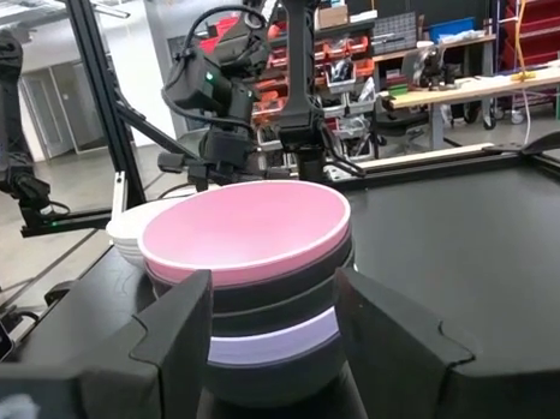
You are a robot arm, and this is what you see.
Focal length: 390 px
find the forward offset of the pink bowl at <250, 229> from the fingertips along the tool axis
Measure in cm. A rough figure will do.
22 centimeters
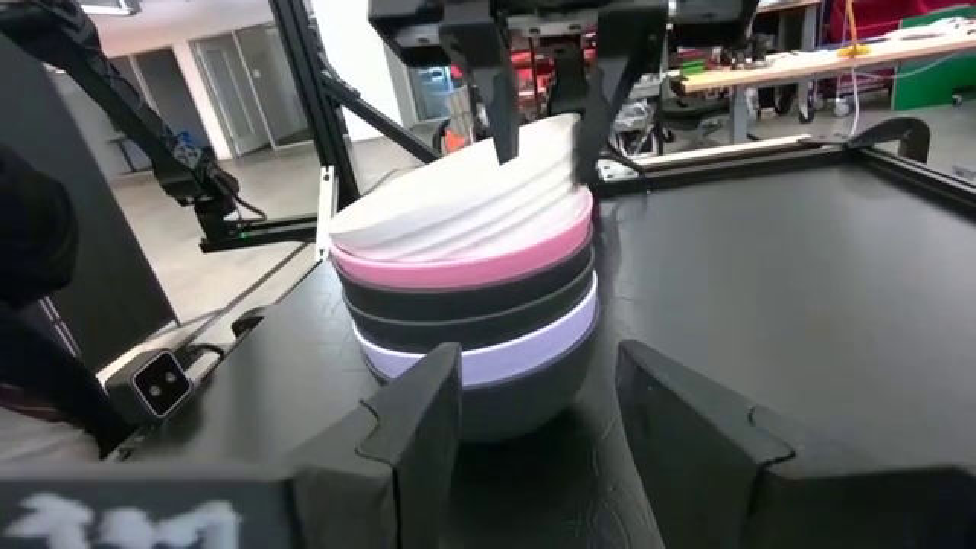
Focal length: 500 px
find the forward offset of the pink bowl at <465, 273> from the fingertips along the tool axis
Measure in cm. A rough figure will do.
11 centimeters
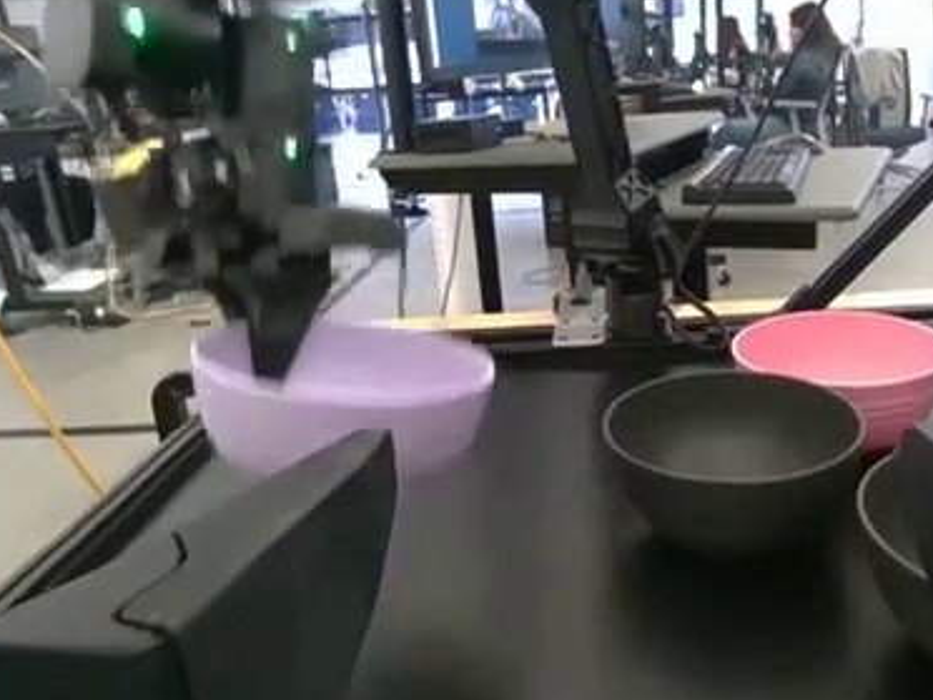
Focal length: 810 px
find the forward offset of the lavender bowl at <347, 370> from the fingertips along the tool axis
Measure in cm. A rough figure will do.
33 centimeters
